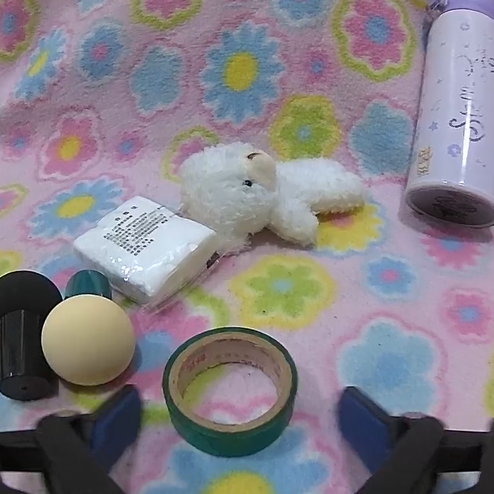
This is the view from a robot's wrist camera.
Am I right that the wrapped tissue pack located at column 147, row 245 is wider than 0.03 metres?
yes
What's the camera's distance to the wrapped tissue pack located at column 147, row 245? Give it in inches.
That's 7.6 inches.
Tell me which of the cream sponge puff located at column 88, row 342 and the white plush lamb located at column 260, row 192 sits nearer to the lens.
The cream sponge puff is closer.
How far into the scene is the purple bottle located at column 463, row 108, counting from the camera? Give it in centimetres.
I'd say 21.2 centimetres.
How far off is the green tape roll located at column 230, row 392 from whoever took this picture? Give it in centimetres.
Estimated at 16.2 centimetres.
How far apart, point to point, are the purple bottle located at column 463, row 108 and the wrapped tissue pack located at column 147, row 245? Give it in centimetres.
That's roughly 20.0 centimetres.
